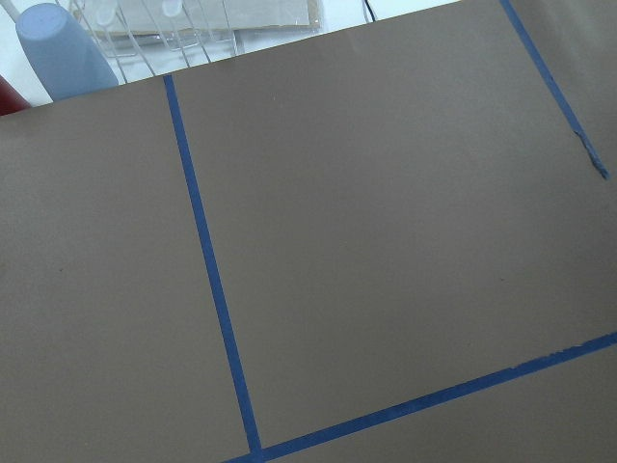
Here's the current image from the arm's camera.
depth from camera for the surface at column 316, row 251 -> ~17.0 inches
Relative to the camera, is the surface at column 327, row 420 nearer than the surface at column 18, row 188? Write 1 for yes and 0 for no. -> 1
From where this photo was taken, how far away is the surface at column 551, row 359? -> ~15.7 inches
